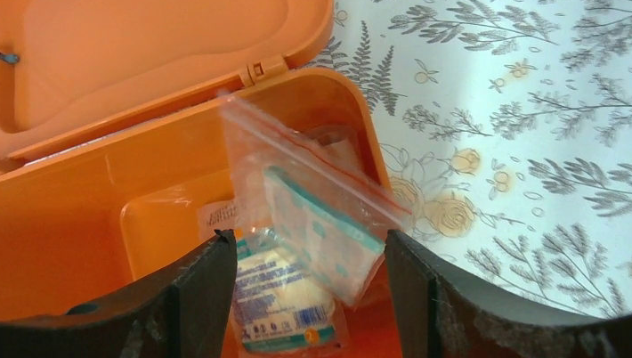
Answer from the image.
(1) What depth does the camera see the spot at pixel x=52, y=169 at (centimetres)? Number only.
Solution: 19.2
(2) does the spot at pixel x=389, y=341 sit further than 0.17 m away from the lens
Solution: Yes
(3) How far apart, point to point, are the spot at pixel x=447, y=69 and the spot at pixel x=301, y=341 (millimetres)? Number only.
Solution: 210
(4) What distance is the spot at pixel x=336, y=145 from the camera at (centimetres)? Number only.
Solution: 24.5
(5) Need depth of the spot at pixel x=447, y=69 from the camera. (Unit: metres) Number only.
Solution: 0.270
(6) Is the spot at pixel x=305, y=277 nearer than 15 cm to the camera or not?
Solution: No
